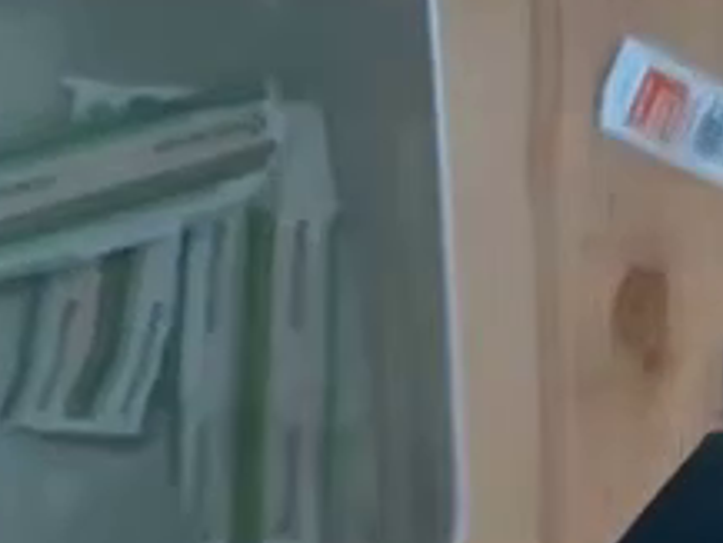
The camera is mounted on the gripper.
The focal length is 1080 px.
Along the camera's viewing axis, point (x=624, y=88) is 31.5 centimetres out.
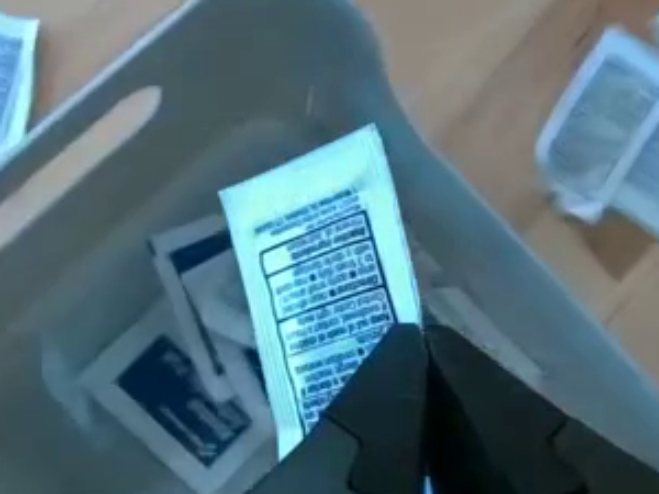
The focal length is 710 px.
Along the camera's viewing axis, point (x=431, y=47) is 22.9 centimetres out.
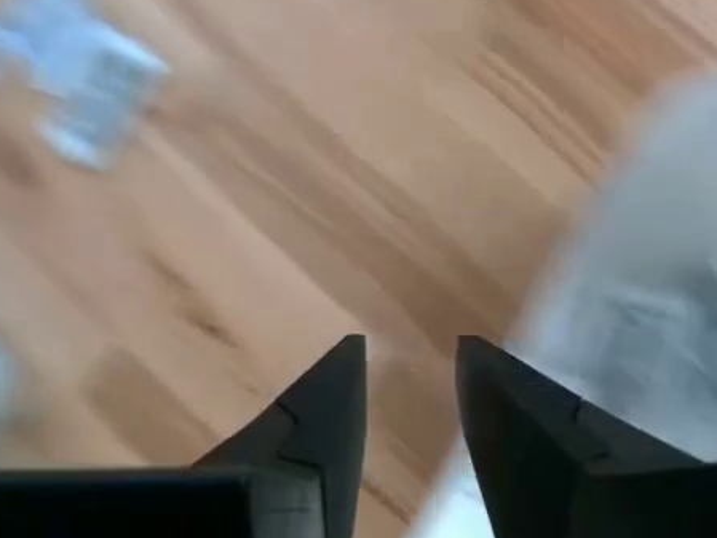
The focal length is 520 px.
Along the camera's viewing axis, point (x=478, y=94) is 20.0 centimetres out.
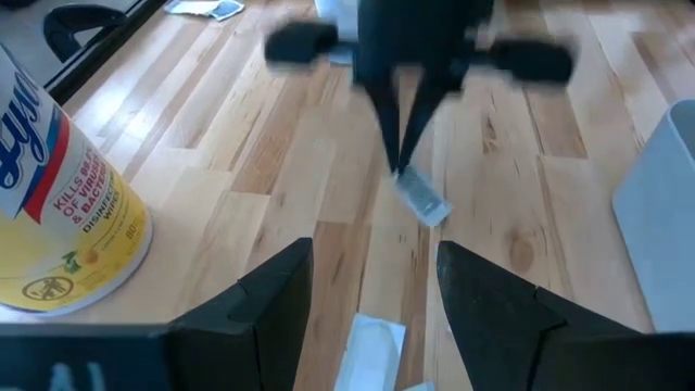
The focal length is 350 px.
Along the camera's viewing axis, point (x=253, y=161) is 32.4 centimetres out.
